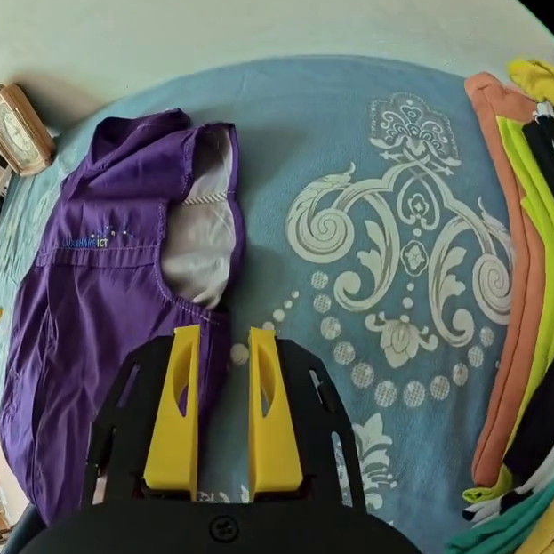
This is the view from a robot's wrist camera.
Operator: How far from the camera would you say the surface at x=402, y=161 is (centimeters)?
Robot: 22.0 cm
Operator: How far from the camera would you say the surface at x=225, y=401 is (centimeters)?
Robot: 18.7 cm
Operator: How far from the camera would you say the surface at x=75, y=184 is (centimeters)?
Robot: 32.4 cm
